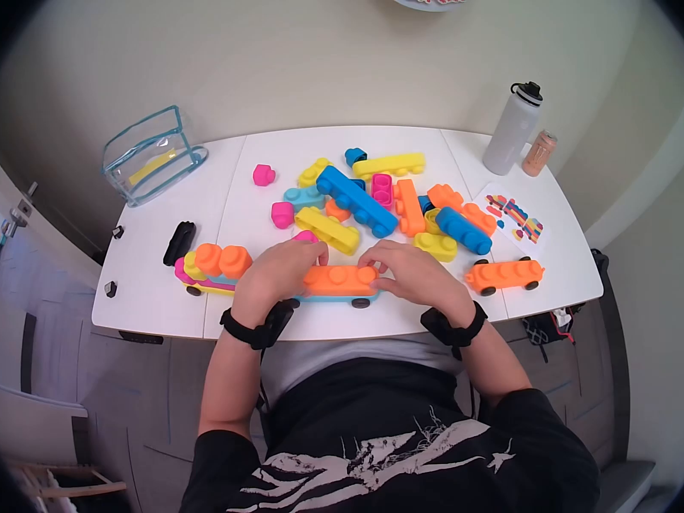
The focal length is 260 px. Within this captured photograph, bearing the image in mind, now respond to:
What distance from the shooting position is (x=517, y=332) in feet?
3.653

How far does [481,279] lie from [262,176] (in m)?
0.519

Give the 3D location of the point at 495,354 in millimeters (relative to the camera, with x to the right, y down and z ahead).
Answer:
(222, 142, 315)

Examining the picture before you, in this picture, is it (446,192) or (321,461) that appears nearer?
(321,461)

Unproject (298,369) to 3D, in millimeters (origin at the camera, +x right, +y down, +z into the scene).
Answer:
(-82, 212, 455)

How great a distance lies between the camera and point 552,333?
957 mm

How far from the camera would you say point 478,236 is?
0.460 meters

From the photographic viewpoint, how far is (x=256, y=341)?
30.8 centimetres

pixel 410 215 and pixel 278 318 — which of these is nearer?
pixel 278 318

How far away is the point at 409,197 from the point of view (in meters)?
0.522

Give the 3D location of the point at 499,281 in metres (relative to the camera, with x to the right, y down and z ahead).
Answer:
(0.310, 0.048, 0.447)

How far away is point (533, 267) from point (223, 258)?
1.933ft

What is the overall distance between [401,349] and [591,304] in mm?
1590

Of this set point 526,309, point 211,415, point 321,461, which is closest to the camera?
point 321,461

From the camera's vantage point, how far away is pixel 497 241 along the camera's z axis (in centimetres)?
52.4

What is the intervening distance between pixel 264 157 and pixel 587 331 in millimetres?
1899

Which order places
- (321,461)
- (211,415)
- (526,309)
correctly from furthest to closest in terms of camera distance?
1. (526,309)
2. (211,415)
3. (321,461)

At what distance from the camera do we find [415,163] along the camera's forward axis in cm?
59.8

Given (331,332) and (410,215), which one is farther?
(410,215)

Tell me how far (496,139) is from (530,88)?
0.604 feet

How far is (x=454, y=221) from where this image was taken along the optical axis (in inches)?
17.35

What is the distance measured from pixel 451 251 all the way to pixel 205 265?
0.434 meters

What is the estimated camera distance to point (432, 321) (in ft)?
1.231
